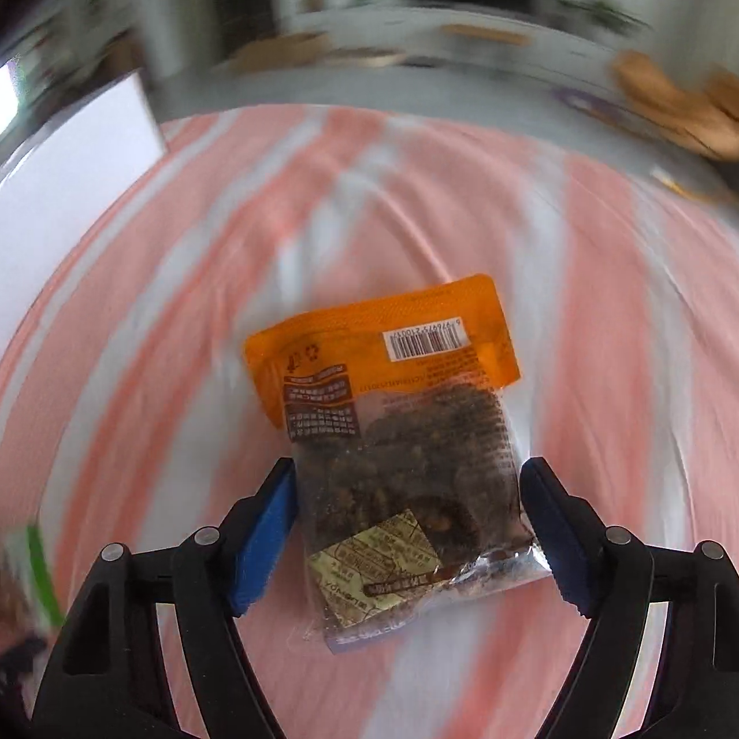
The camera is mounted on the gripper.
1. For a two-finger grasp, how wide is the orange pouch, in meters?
~0.072m.
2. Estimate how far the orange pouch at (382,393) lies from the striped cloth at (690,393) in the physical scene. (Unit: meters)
~0.152m.
